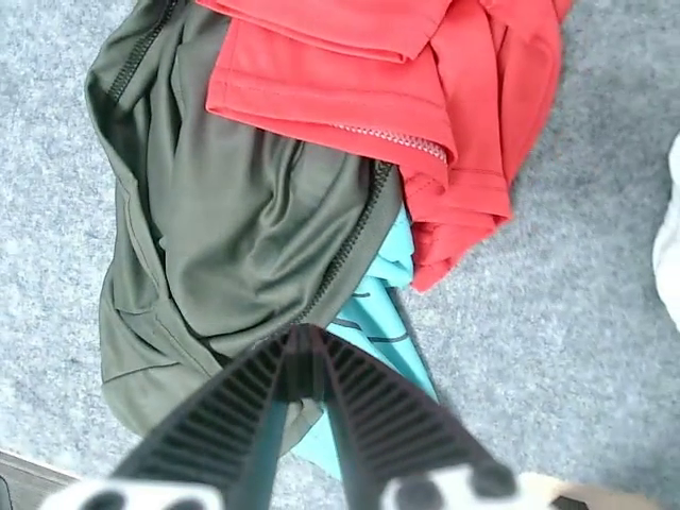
In terms of distance to the camera, which is greater: point (x=619, y=346) or point (x=67, y=174)? Tell me briefly.
Answer:
It would be point (x=67, y=174).
Point (x=162, y=191) or point (x=16, y=120), farther from camera? Tell me briefly.
Answer:
Farther: point (x=16, y=120)
Depth of point (x=525, y=188) from the viewer? Tell me briefly.
Answer:
I'd say 0.232 m.
Find the depth of point (x=183, y=215). Tell me briefly.
Answer:
It's 0.212 m away.
How far off is point (x=162, y=191) from point (x=619, y=346)? Tell me briefly.
Answer:
About 0.232 m apart.
Determine the distance from point (x=183, y=215) to point (x=16, y=120). Tell me briefly.
Answer:
0.145 m
Find the distance between point (x=438, y=179) and point (x=525, y=188). Tell me briefly.
Answer:
Straight line: 0.062 m.
